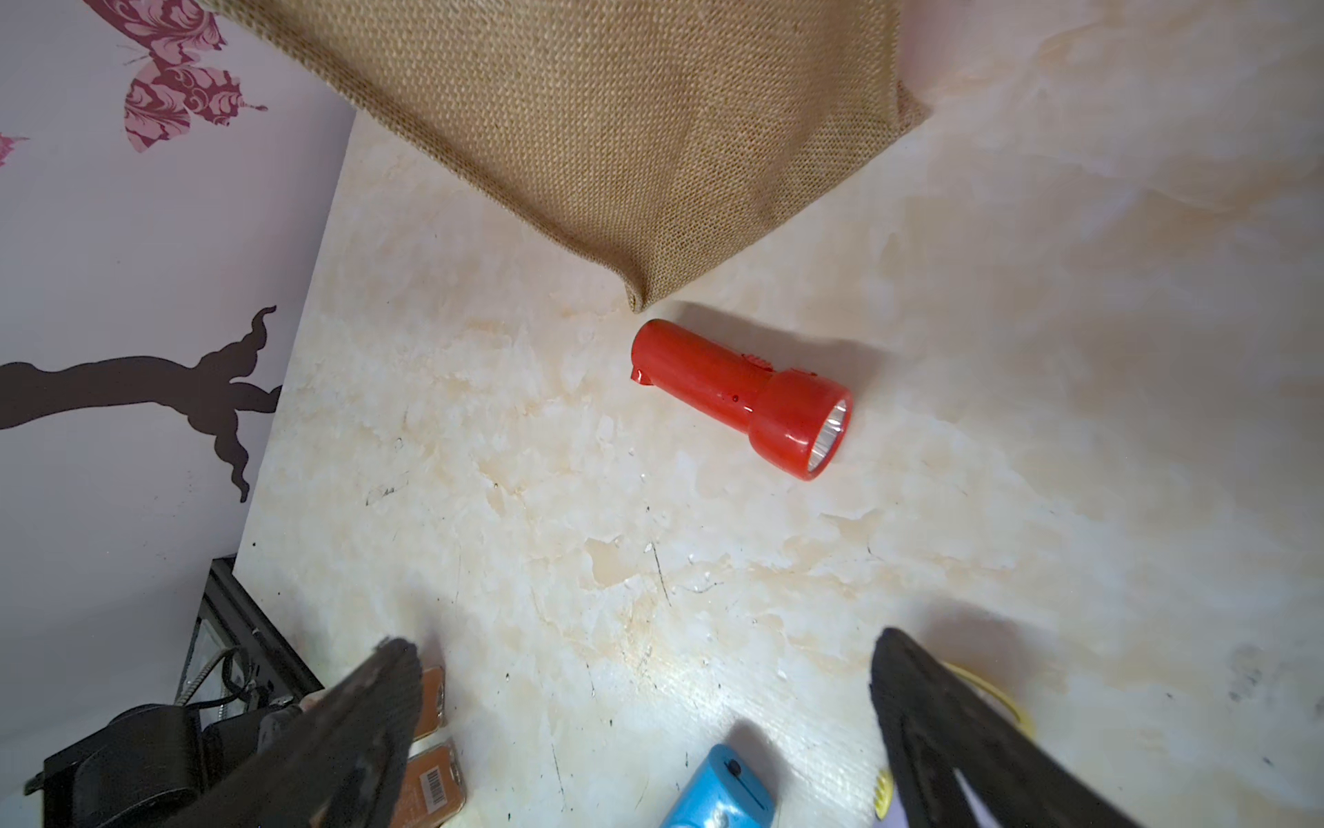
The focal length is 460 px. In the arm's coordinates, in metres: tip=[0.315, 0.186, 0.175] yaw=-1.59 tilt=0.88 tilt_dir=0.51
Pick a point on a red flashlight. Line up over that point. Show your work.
Red flashlight: pixel (788, 406)
Where the gripper would land: (821, 589)
Gap right in the image ≈ 0.002 m
Gap up in the image ≈ 0.076 m
Image right, in the arm's axes = (cos(yaw), sin(yaw)) = (cos(-1.59), sin(-1.59)) = (-0.019, -1.000)
Image up, in the arm's axes = (-sin(yaw), cos(yaw)) = (1.000, -0.019)
Move = gap right · image right + gap up · image up = 0.002 · (-0.019, -1.000) + 0.076 · (1.000, -0.019) = (0.076, -0.003) m
New position = tip + move = (0.315, 0.186) + (0.076, -0.003) = (0.391, 0.183) m
Length of the move = √(0.076² + (-0.003)²) = 0.076 m
Lined up to begin with (within 0.02 m)? 0.076 ≥ 0.02, so no
